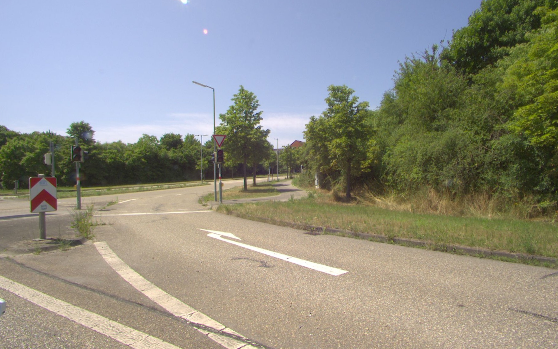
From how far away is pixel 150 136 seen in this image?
224ft

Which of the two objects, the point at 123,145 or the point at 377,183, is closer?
the point at 377,183

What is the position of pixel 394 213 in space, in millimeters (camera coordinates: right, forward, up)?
(4674, 12404, -1529)

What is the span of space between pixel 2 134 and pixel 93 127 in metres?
14.7

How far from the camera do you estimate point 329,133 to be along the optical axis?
17817mm

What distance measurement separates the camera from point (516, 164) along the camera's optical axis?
1359cm

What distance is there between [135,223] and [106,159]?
54.6 metres

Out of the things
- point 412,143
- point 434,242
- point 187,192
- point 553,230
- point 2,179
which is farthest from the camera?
point 2,179

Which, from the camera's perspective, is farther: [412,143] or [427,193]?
[412,143]

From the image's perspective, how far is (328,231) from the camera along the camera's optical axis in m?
8.67

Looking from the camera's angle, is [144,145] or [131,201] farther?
[144,145]

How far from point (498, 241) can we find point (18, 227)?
12408 millimetres

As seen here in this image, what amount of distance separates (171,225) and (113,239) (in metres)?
2.58

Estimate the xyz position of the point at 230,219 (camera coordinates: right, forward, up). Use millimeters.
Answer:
(-1833, 11682, -1651)

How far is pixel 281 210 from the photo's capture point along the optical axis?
13.1 meters

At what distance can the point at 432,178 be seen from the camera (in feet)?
44.9

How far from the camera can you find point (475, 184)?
499 inches

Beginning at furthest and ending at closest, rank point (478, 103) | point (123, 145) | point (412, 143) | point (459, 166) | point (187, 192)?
point (123, 145) > point (187, 192) > point (412, 143) > point (478, 103) > point (459, 166)

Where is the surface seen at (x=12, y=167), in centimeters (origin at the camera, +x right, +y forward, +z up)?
(-3884, 4495, 95)

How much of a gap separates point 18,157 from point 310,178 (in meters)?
46.0

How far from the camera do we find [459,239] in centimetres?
678

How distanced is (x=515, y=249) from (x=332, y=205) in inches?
384

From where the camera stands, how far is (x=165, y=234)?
8347mm
